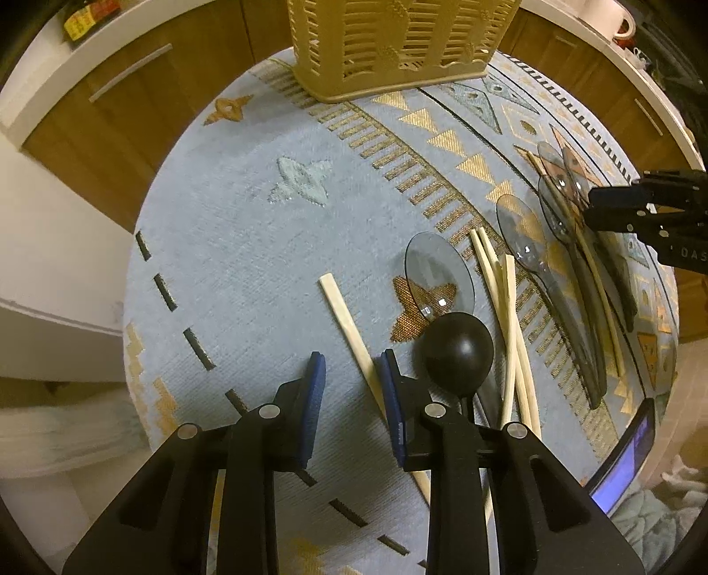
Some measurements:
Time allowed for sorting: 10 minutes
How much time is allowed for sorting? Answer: The time allowed for sorting is 10 minutes.
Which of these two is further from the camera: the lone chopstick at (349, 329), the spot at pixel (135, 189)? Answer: It's the spot at pixel (135, 189).
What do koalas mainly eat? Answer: Koalas mainly eat eucalyptus leaves.
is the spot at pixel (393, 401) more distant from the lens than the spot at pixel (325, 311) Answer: No.
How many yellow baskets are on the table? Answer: There is one yellow basket on the table.
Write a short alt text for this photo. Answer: A gripper hovers over a round table with a patterned covering, where spoons and thin wooden sticks are laid out.
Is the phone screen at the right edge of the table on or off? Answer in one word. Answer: On
